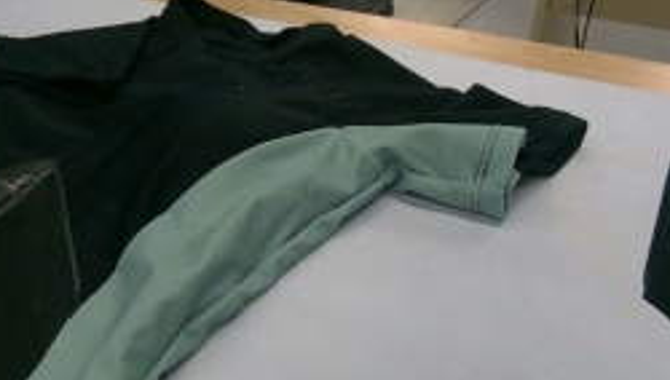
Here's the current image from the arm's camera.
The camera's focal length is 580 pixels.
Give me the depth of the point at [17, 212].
7.1 centimetres.
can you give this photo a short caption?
dark and sage-coloured clothes laid out on a light work table.
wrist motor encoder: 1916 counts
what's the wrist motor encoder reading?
1916 counts
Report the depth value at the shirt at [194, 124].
28.6 centimetres.
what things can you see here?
there's a black garment and a muted green one lying on a pale tabletop with a wooden edge, plus dark gripper parts at the sides.
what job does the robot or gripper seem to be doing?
it looks like it's handling clothes on a table, maybe to fold or sort them.
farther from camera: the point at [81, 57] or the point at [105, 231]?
The point at [81, 57].
